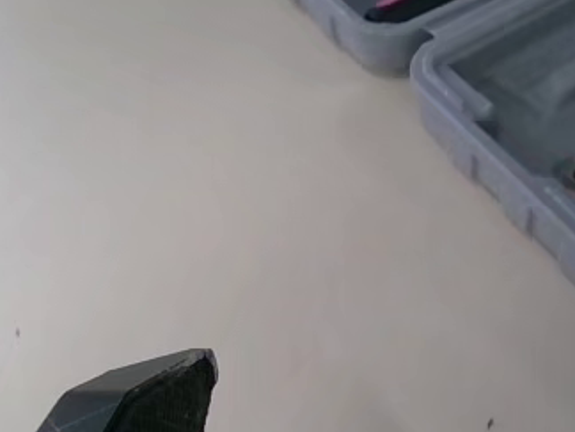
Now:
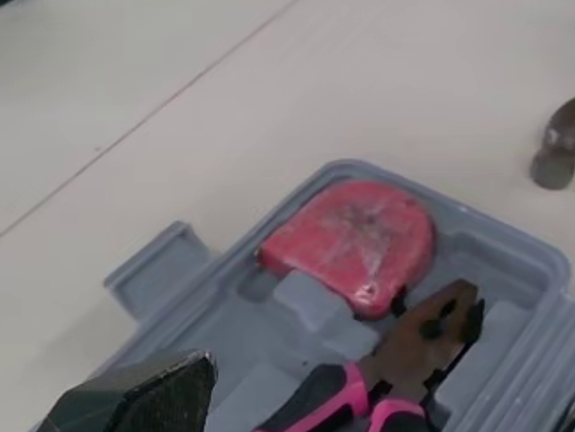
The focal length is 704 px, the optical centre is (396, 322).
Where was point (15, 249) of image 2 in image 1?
out of view
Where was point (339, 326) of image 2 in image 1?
out of view
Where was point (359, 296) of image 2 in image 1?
out of view
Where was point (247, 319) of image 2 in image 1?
out of view
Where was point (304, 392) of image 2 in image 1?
out of view
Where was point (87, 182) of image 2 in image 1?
out of view
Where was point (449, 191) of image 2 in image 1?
out of view
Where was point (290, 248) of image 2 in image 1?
out of view
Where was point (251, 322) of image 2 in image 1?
out of view
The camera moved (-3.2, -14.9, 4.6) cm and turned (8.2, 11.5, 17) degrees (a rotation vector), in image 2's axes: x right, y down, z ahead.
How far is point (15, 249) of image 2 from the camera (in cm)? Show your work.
Match in image 1: out of view, so can't triangulate
Depth ≈ 31.4 cm
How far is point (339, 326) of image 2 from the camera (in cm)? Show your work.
Match in image 1: out of view, so can't triangulate
Depth ≈ 25.9 cm
